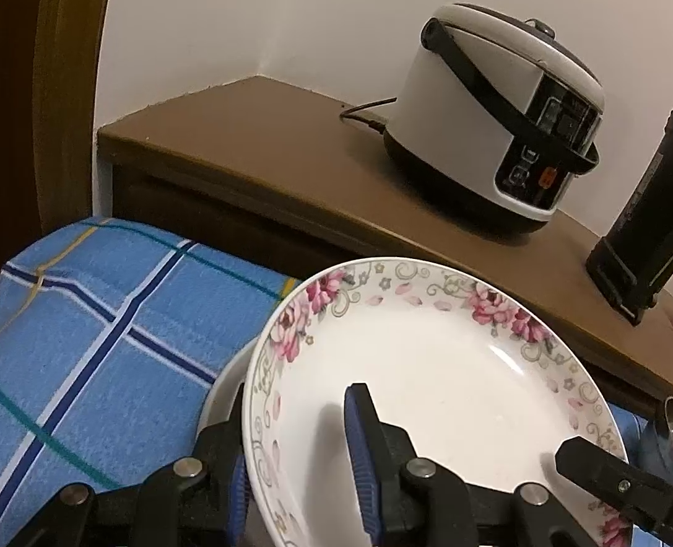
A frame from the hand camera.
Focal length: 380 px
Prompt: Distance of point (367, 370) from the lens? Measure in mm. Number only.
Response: 152

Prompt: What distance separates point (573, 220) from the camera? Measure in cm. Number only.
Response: 62.1

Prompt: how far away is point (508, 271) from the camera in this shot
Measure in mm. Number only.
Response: 314

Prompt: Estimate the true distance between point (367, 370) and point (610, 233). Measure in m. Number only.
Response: 0.440

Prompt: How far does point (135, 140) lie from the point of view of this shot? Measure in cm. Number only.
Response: 27.2

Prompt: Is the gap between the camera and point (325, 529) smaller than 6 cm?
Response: no

